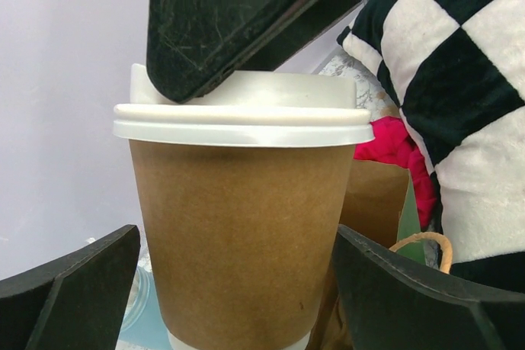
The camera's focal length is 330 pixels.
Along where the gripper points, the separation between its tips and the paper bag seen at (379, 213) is 6.8 cm.
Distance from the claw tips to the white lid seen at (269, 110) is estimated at 8.2 cm.
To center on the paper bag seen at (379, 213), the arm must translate right.
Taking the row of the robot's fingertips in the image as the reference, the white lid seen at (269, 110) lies above it.
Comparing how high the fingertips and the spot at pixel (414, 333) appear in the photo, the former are higher.
